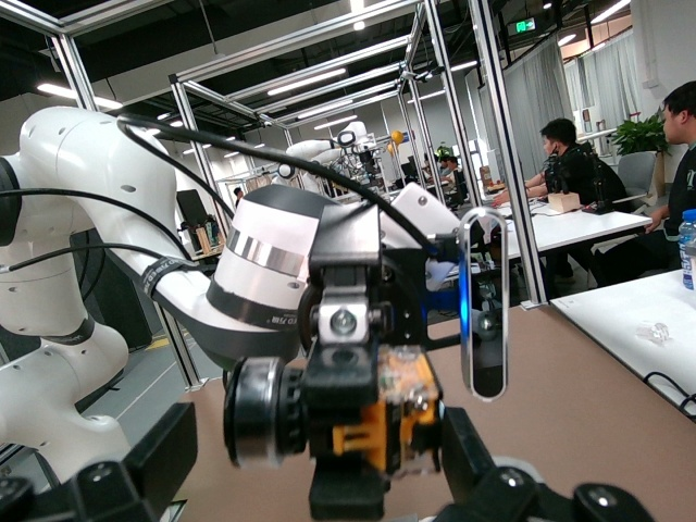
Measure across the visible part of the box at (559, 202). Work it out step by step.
True size ≈ 17.9 cm
Edges: (549, 203), (579, 202)
Size in pixels = √((579 - 549)² + (203 - 202)²) = 30 px
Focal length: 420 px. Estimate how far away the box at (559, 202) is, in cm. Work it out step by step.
Depth = focal length × true size / size in pixels = 420 × 17.9 / 30 = 250.6 cm
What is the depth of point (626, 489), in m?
0.594
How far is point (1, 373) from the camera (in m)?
0.601
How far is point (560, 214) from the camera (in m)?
2.537
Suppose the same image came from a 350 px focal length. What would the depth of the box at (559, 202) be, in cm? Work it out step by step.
Depth = focal length × true size / size in pixels = 350 × 17.9 / 30 = 208.8 cm
